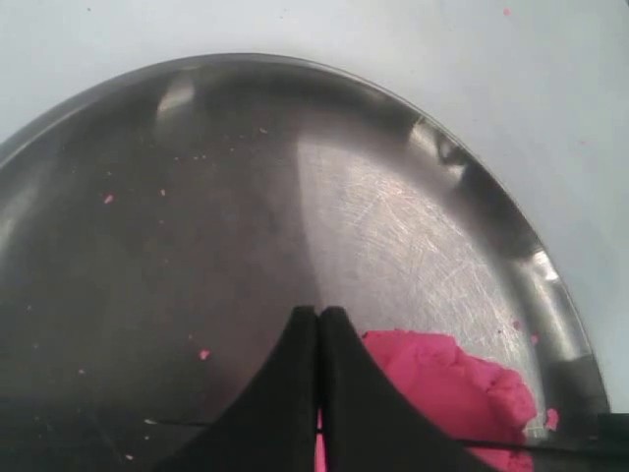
Looking through the camera, the spot at x=382, y=119 is about 195 millimetres away.
Between the spot at x=226, y=238 and the spot at x=323, y=338, the one more in the foreground is the spot at x=323, y=338.
The segment joining the spot at x=193, y=374 and the plate at x=198, y=197 has a length of 52 millimetres.
The estimated depth of the plate at x=198, y=197 from the camera is 150 millimetres.
The camera depth at the spot at x=118, y=58 is 155 millimetres.
The spot at x=193, y=374 has a depth from the camera of 133 millimetres.
A string stretched from the spot at x=226, y=238 to the spot at x=323, y=338 would measure 64 millimetres.
The spot at x=281, y=297 lies at a distance from the spot at x=118, y=58 of about 92 millimetres.
